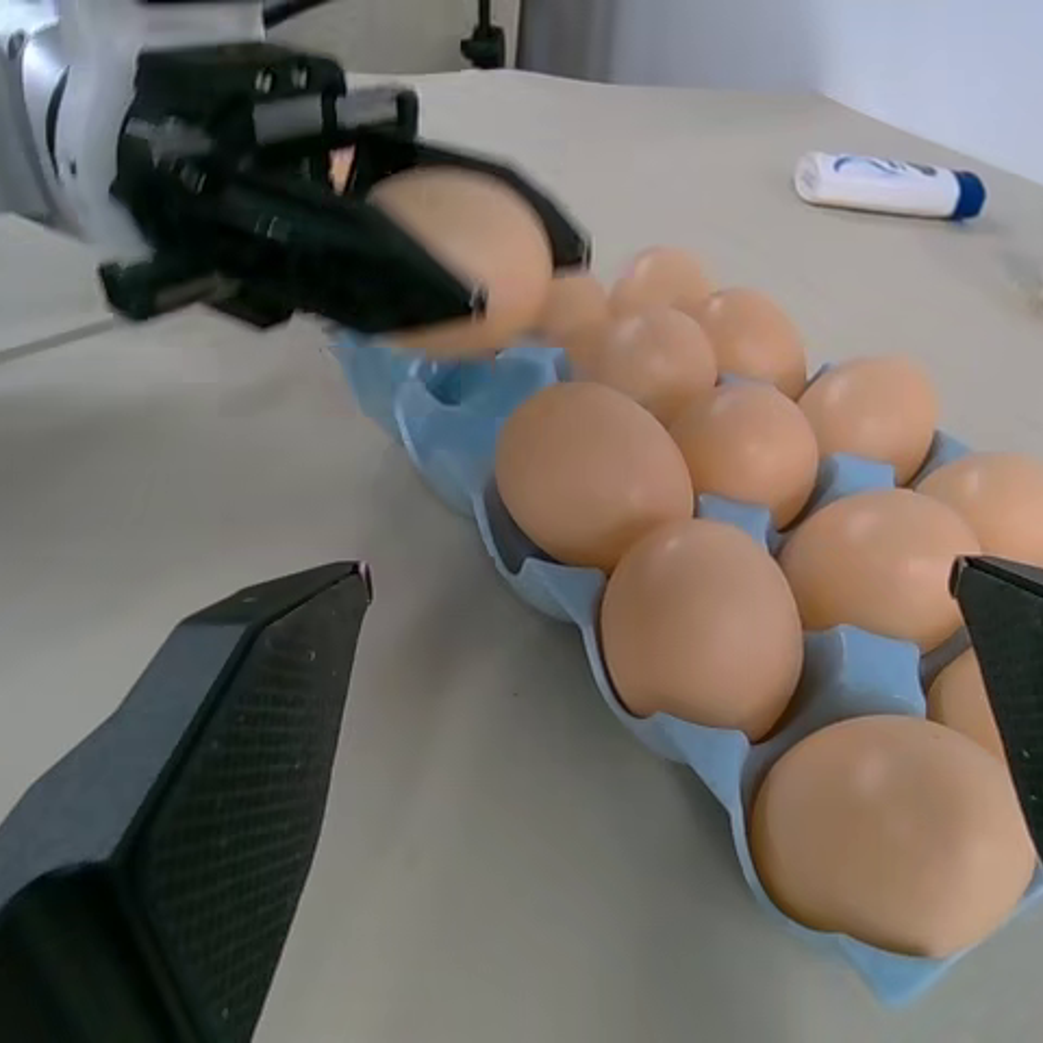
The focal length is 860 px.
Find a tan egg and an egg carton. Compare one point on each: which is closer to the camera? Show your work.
Tan egg: pixel (887, 826), depth ≈ 14.5 cm
Egg carton: pixel (448, 411), depth ≈ 25.3 cm
Compare the depths: 14.5 < 25.3
Closer to the camera: tan egg
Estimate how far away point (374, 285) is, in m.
0.183
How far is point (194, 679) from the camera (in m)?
0.069
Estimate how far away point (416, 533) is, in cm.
24.4
